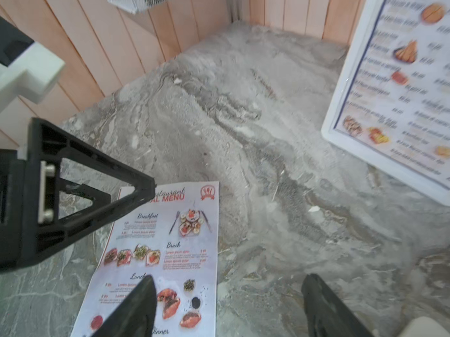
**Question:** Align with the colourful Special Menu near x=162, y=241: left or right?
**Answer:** Left.

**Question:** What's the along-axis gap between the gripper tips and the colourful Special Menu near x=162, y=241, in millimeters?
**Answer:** 132mm.

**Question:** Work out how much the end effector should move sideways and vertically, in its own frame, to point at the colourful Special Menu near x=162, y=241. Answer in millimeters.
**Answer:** Left by 87mm / down by 107mm.

